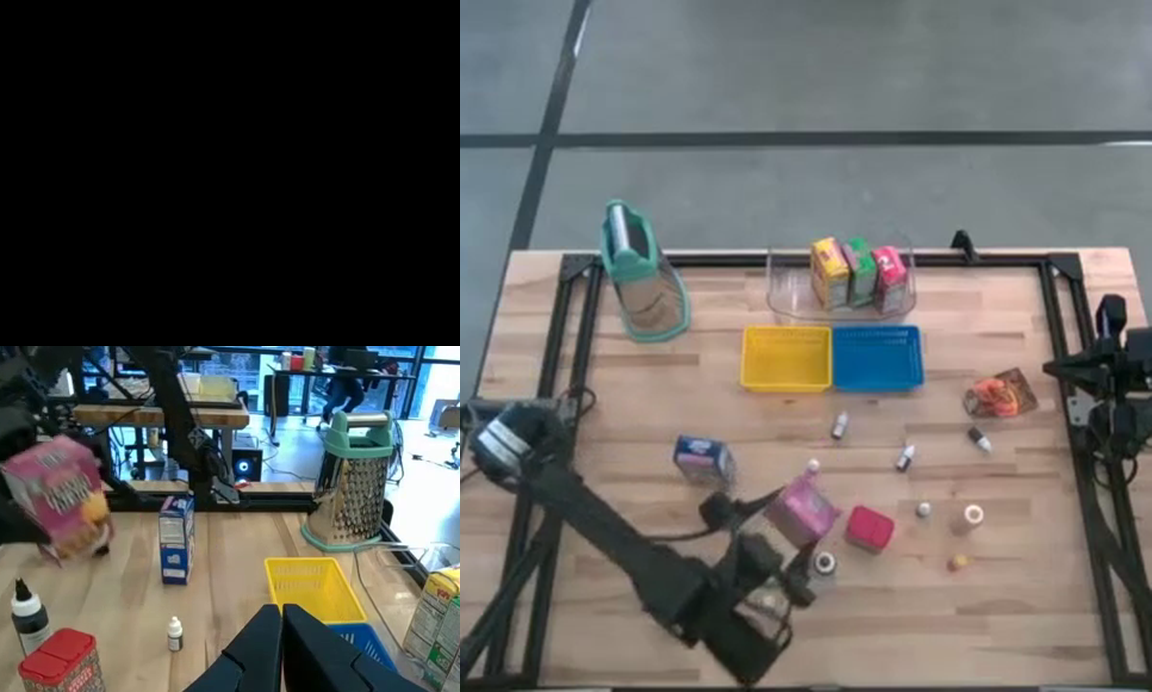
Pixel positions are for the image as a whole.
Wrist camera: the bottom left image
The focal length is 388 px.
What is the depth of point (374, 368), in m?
3.735
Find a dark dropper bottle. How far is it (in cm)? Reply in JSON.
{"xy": [23, 619], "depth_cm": 41.4}
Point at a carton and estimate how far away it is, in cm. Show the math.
Pixel: (57, 494)
Edges: (39, 444), (93, 553)
Apparent size = √((93 − 39)² + (553 − 444)²) = 122 px
Physical size ≈ 12.4 cm
Depth = focal length × physical size / apparent size = 388 × 12.4 / 122 = 39.4 cm
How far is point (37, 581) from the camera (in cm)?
60.1
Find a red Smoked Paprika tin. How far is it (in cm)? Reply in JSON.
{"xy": [61, 668], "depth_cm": 35.7}
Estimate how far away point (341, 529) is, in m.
0.731
